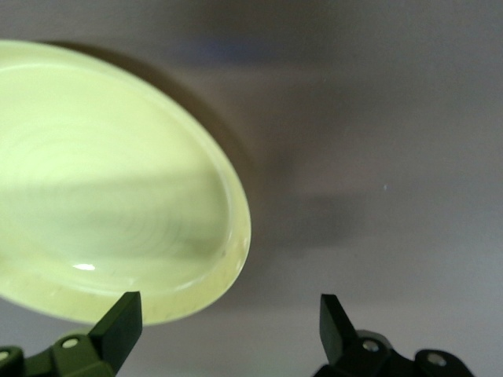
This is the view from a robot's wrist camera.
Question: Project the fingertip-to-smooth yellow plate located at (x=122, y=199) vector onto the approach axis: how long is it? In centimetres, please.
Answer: About 1.9 centimetres.

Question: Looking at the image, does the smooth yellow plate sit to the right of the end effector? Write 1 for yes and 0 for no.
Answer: 0

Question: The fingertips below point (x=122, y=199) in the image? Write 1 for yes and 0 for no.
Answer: 1.

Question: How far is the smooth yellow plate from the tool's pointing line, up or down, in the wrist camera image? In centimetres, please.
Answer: Approximately 5.2 centimetres up.

